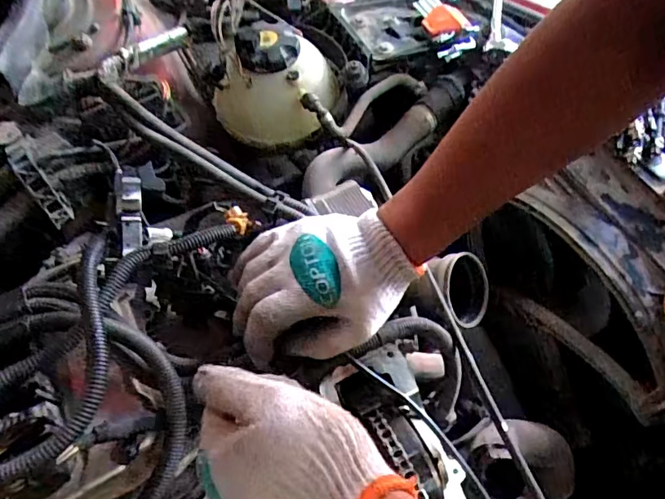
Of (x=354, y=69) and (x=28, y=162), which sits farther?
(x=354, y=69)

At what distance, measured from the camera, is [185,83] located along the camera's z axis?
732mm

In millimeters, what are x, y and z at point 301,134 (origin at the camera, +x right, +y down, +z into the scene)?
(-42, -155, 681)

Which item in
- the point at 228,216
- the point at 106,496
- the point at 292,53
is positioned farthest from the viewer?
the point at 292,53

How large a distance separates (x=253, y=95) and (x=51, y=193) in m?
0.269

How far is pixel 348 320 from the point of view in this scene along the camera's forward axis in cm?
40.2

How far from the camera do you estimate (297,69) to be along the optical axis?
65.3 cm

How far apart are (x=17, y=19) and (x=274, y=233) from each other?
15.65 inches

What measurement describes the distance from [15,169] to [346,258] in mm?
381

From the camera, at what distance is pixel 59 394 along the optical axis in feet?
1.277

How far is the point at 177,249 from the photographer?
1.405 feet

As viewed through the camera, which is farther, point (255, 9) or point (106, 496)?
point (255, 9)

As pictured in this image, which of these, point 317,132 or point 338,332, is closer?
point 338,332

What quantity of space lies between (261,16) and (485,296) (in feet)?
1.539

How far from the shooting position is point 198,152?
1.668 feet

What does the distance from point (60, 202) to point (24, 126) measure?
9.6 cm

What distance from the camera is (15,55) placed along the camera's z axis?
0.522 m

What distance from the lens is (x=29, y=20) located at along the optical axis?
568 millimetres

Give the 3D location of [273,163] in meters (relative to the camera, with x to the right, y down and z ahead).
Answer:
(-0.096, -0.140, 0.826)

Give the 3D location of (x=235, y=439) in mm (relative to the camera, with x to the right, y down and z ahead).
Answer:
(-52, 101, 270)

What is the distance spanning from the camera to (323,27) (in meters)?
0.706

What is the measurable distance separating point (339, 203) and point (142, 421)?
26.6 cm

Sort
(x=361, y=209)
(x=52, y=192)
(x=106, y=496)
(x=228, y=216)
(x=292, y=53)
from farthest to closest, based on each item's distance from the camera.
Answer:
(x=292, y=53), (x=52, y=192), (x=361, y=209), (x=228, y=216), (x=106, y=496)
